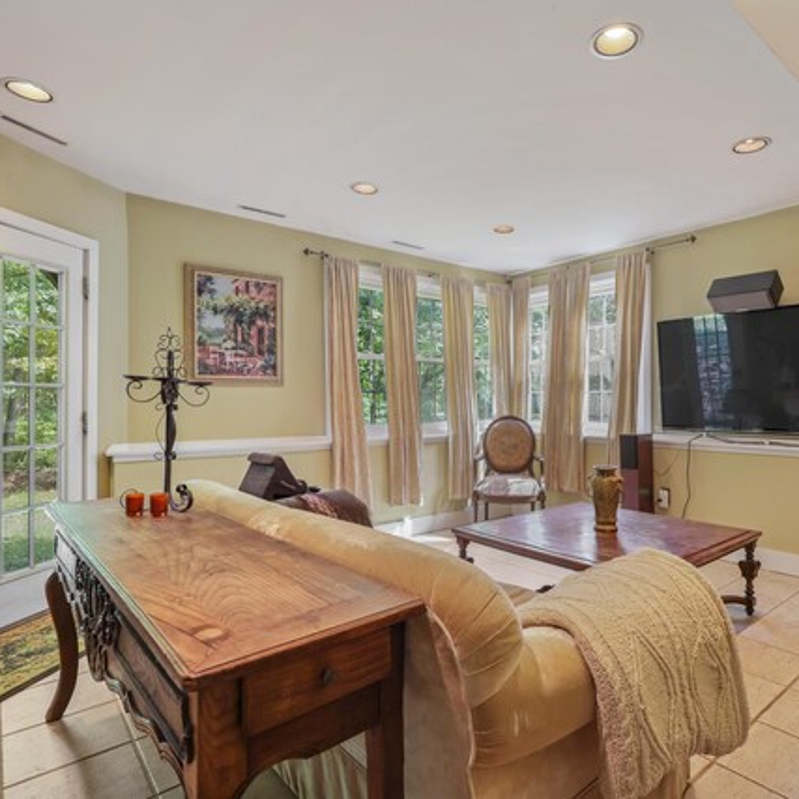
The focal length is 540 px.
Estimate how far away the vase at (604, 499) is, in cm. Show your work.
Endpoints: (606, 464), (606, 533)
Actual size ≈ 34.0 cm
Apparent size = 533 − 464 = 69 px
Distance = focal length × actual size ÷ apparent size = 540 × 34.0 ÷ 69 = 266.1 cm
